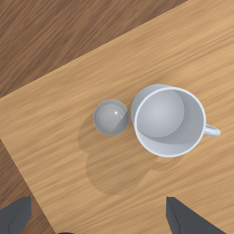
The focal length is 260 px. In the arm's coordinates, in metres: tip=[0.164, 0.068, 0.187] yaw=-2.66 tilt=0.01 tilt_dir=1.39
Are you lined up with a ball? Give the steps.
Ball: at (111, 117)
Where the gripper would land: (110, 127)
Offset right in the picture ≈ 0.002 m
Offset up in the picture ≈ 0.015 m
Picture right, in the arm's axes = (cos(yaw), sin(yaw)) = (cos(-2.66), sin(-2.66)) = (-0.886, -0.463)
Picture up, in the arm's axes = (-sin(yaw), cos(yaw)) = (0.463, -0.886)
Move = offset right × picture right + offset up × picture up = 0.002 × (-0.886, -0.463) + 0.015 × (0.463, -0.886) = (0.005, -0.014) m
Target = tip + move = (0.164, 0.068) + (0.005, -0.014) = (0.169, 0.054) m
Length of the move = √(0.005² + (-0.014)²) = 0.015 m
Lined up (within 0.02 m)? 0.015 < 0.02, so yes
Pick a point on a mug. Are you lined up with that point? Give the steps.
Mug: at (169, 120)
Where the gripper would land: (110, 127)
Offset right in the picture ≈ 0.096 m
Offset up in the picture ≈ 0.001 m
Picture right, in the arm's axes = (cos(yaw), sin(yaw)) = (cos(-2.66), sin(-2.66)) = (-0.886, -0.463)
Picture up, in the arm's axes = (-sin(yaw), cos(yaw)) = (0.463, -0.886)
Move = offset right × picture right + offset up × picture up = 0.096 × (-0.886, -0.463) + 0.001 × (0.463, -0.886) = (-0.085, -0.045) m
Target = tip + move = (0.164, 0.068) + (-0.085, -0.045) = (0.079, 0.023) m
Length of the move = √((-0.085)² + (-0.045)²) = 0.096 m
Lined up (within 0.02 m)? 0.096 ≥ 0.02, so no
